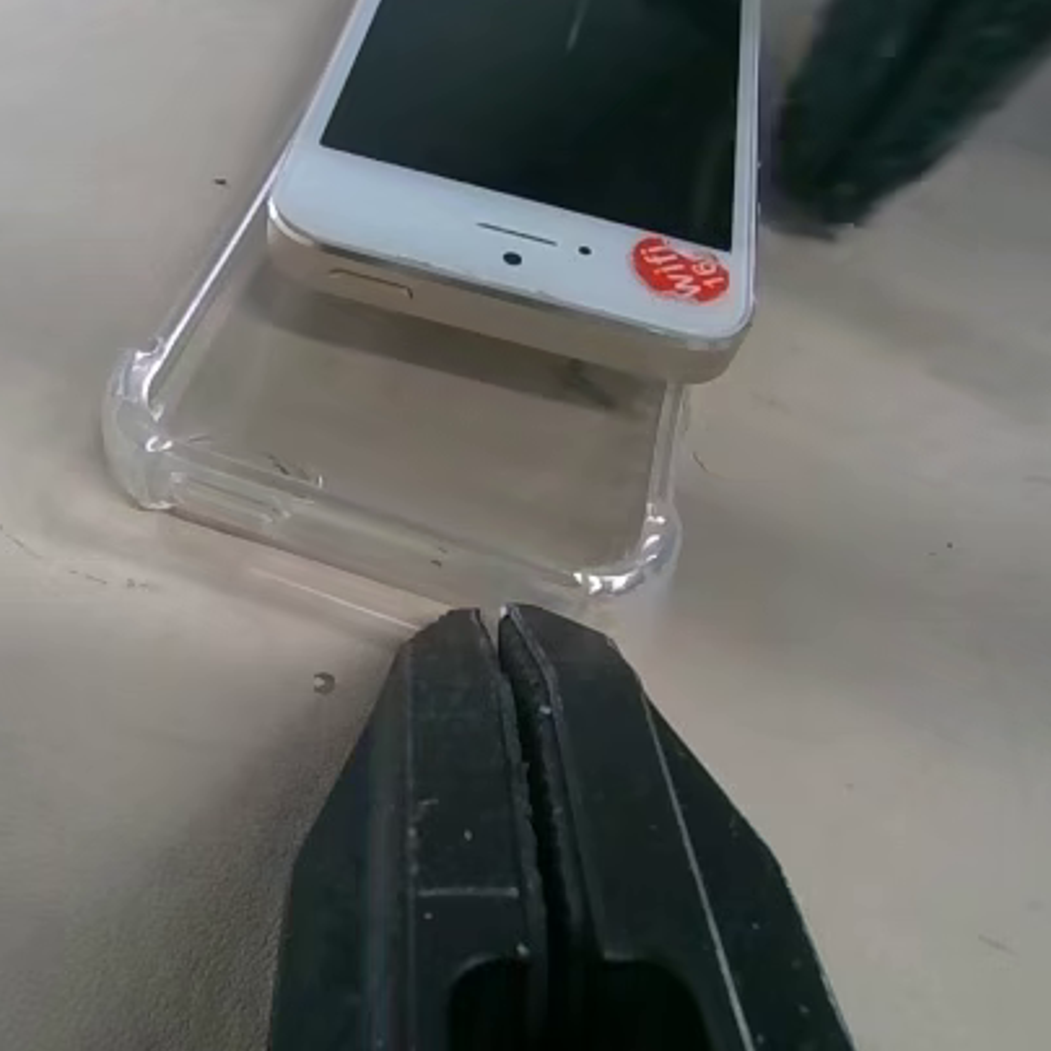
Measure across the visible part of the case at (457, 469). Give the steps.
Physical size ≈ 6.3 cm
Endpoints: (166, 323), (657, 570)
Size in pixels = √((657 - 166)² + (570 - 323)²) = 550 px
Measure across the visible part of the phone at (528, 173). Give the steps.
Physical size ≈ 5.7 cm
Endpoints: (280, 169), (755, 178)
Size in pixels = √((755 - 280)² + (178 - 169)²) = 475 px
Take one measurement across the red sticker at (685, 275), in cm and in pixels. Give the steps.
Physical size ≈ 1.1 cm
Endpoints: (631, 254), (726, 291)
Size in pixels = √((726 - 631)² + (291 - 254)²) = 102 px
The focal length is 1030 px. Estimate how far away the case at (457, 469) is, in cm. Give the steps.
Depth = focal length × physical size / size in pixels = 1030 × 6.3 / 550 = 11.8 cm
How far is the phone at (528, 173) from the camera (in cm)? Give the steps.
Depth = focal length × physical size / size in pixels = 1030 × 5.7 / 475 = 12.4 cm
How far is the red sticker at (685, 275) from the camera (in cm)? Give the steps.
Depth = focal length × physical size / size in pixels = 1030 × 1.1 / 102 = 11.1 cm
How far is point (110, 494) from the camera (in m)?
0.11
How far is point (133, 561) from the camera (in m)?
0.10
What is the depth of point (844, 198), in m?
0.14
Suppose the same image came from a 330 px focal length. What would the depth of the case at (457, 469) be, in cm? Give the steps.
Depth = focal length × physical size / size in pixels = 330 × 6.3 / 550 = 3.8 cm
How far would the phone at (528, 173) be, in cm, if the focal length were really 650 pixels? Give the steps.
Depth = focal length × physical size / size in pixels = 650 × 5.7 / 475 = 7.8 cm
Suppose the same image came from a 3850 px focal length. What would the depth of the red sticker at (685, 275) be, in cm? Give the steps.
Depth = focal length × physical size / size in pixels = 3850 × 1.1 / 102 = 41.5 cm
